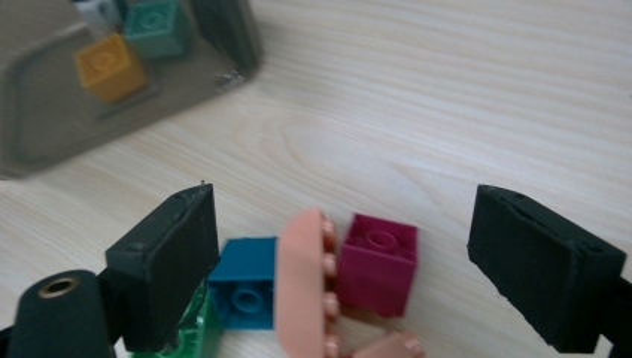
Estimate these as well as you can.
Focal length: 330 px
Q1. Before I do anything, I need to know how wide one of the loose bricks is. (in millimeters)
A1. 31 mm

